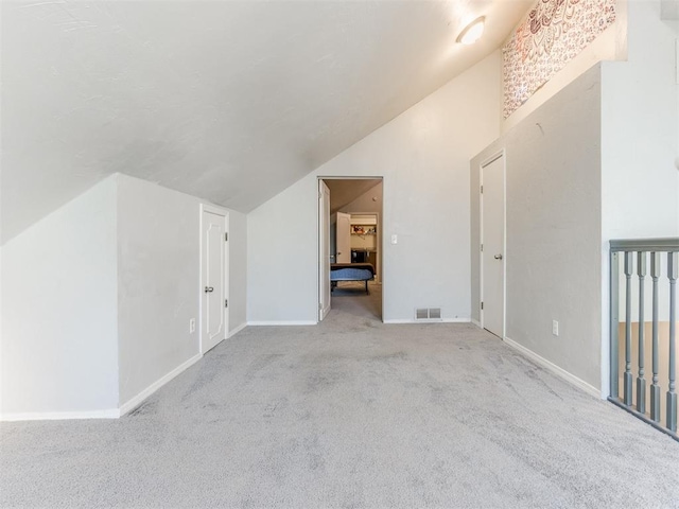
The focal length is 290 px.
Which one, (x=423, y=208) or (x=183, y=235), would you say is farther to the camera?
(x=423, y=208)

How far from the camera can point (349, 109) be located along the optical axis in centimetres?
276

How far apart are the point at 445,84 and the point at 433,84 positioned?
0.36 metres

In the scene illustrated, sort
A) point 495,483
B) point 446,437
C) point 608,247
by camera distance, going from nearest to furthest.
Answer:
1. point 495,483
2. point 446,437
3. point 608,247

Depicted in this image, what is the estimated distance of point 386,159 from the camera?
3.81 metres

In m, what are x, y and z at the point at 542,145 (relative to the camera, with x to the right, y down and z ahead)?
(1.65, -0.88, 2.38)

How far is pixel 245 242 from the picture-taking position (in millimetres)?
3771

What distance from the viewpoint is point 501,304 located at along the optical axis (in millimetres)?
3039

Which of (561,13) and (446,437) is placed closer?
(446,437)

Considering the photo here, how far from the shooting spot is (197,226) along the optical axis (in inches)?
103

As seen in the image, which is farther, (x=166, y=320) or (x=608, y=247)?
(x=166, y=320)

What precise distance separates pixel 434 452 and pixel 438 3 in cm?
292

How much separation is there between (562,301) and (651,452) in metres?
1.01

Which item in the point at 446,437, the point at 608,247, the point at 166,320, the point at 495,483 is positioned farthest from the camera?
the point at 166,320

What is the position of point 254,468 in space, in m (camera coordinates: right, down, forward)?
(-0.37, 0.93, 1.27)

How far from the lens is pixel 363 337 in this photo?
3203mm

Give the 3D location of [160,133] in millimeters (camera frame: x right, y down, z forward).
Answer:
(-977, -664, 1604)

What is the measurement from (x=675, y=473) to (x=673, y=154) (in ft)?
6.12

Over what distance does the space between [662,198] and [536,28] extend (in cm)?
221

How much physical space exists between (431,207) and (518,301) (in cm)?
159

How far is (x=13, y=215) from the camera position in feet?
4.89

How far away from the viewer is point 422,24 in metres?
2.28

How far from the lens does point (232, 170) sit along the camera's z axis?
2527mm
